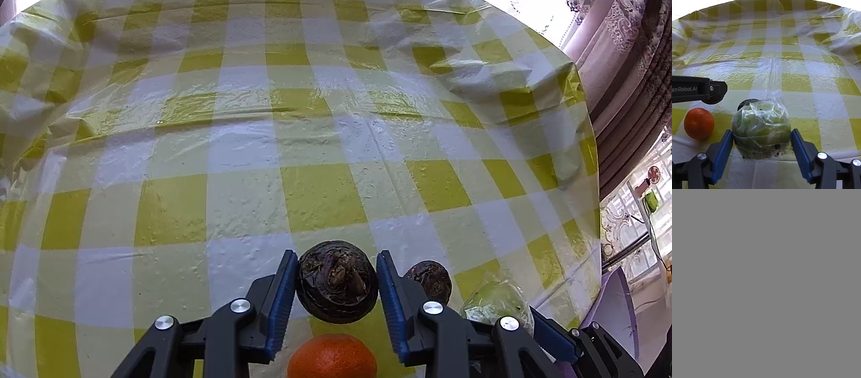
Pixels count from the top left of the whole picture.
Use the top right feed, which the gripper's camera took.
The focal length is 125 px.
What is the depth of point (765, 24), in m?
0.431
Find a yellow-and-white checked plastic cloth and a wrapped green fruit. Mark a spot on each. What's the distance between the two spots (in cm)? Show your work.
Yellow-and-white checked plastic cloth: pixel (803, 69), depth ≈ 26.2 cm
Wrapped green fruit: pixel (761, 129), depth ≈ 9.9 cm
Gap in the image plane ≈ 13.3 cm
Depth gap = 26.2 - 9.9 = 16.3 cm
Distance = √(gap in the image plane² + depth gap²) = √(13.3² + 16.3²) = 21.0 cm
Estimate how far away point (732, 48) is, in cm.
37.7
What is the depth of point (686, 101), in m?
0.079
